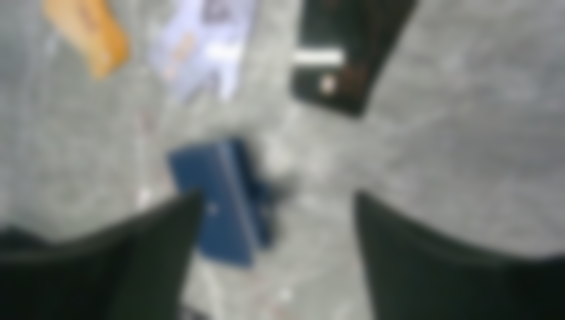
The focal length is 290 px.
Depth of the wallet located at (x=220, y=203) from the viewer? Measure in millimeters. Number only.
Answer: 226
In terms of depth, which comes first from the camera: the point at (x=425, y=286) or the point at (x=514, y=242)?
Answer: point at (x=425, y=286)
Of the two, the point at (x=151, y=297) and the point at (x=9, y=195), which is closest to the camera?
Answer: point at (x=151, y=297)
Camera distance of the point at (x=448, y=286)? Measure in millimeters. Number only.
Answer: 60
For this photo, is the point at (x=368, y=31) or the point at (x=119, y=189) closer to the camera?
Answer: point at (x=368, y=31)
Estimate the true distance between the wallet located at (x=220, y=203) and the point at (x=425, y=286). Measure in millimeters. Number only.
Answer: 178
